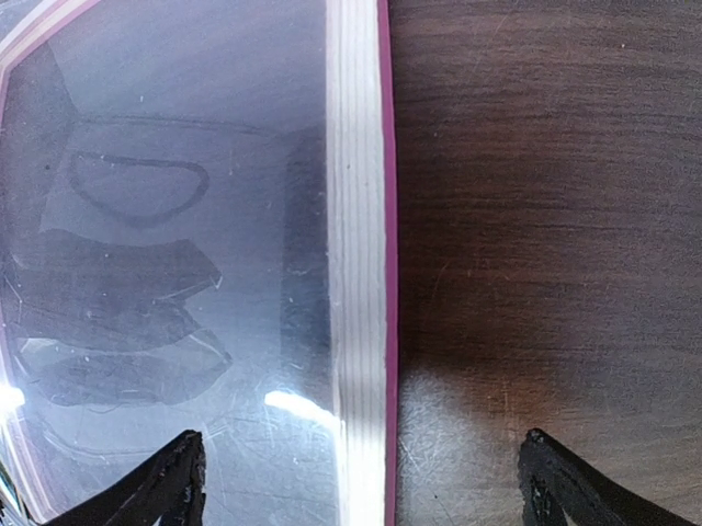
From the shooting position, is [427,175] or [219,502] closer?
[427,175]

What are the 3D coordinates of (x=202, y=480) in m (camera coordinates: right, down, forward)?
(-0.045, 0.064, 0.089)

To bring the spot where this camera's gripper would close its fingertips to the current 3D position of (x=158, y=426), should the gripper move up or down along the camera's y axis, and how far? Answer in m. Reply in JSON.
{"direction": "down", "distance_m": 0.028}

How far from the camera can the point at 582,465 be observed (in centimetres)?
6.6

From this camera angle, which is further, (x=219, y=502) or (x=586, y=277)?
(x=219, y=502)

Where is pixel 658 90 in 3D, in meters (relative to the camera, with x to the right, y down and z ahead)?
(0.102, -0.058, 0.087)

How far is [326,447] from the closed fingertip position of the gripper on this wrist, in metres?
0.043

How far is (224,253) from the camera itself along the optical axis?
134mm

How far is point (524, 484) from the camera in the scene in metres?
0.086

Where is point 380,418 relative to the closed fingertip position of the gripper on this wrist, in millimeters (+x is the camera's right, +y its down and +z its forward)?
(5, -9, 9)

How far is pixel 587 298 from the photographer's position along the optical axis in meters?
0.101

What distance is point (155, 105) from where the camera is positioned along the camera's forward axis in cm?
14.1

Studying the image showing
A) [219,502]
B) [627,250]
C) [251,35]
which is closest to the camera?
[627,250]

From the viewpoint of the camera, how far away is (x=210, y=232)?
136 mm

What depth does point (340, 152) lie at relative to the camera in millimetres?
100

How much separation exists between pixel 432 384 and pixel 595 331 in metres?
0.057

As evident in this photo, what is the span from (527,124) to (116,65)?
0.194 metres

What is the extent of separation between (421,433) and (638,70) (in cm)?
14.7

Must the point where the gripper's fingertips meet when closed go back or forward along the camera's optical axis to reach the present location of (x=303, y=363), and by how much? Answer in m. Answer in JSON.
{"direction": "forward", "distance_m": 0.037}

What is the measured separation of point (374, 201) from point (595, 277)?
7.3cm

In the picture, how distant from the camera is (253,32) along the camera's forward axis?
0.125 m

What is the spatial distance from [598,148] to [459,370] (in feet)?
0.278

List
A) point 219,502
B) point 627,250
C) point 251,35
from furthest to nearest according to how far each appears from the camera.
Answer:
point 219,502 > point 251,35 > point 627,250

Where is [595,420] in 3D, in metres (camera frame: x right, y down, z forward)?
(0.082, 0.055, 0.102)

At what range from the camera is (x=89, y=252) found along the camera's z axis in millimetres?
159

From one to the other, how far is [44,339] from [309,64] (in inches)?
9.26
